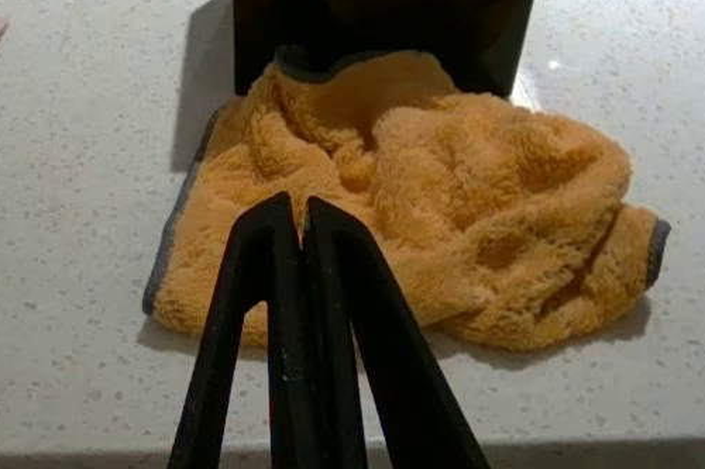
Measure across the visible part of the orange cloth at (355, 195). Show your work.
Real size ≈ 17.3 cm
Opposite edges: (191, 187), (645, 210)
Apparent size = √((645 - 191)² + (210 - 187)²) = 455 px
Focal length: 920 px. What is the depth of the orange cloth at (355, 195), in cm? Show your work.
Depth = focal length × real size / apparent size = 920 × 17.3 / 455 = 35.0 cm
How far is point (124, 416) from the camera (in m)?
0.30
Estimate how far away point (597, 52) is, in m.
0.47
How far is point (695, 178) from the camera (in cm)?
39.1
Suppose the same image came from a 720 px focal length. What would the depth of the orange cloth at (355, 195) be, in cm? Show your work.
Depth = focal length × real size / apparent size = 720 × 17.3 / 455 = 27.4 cm
